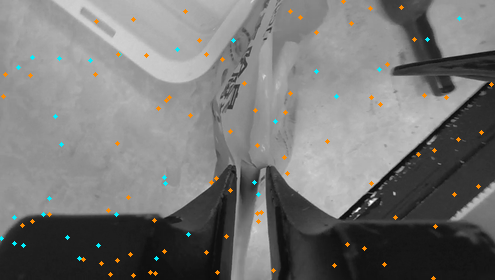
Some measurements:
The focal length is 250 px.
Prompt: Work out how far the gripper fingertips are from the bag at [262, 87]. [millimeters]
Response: Roughly 50 mm.

